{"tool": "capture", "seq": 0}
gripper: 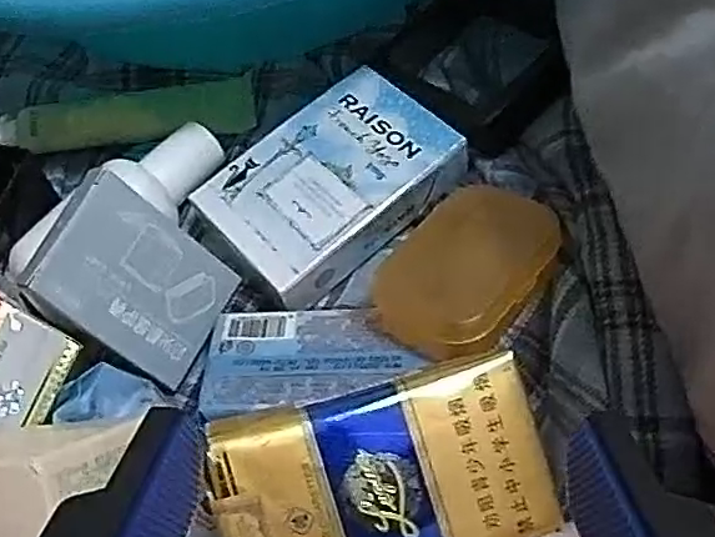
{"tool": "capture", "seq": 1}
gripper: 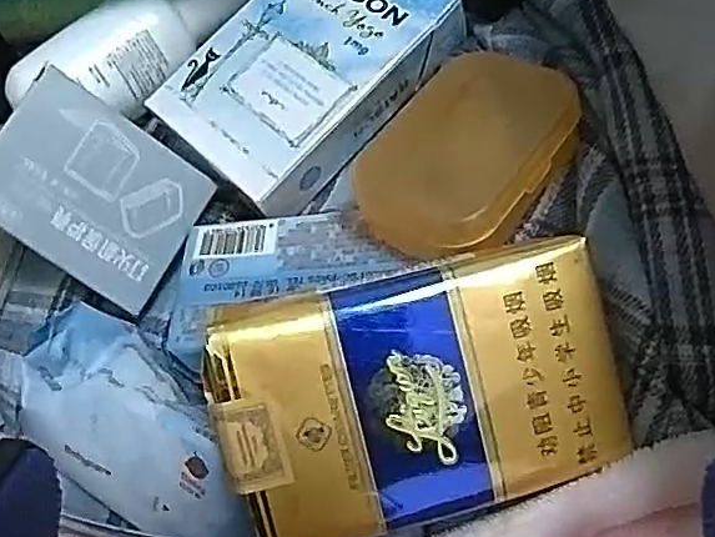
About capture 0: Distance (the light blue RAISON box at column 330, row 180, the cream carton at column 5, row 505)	6 inches
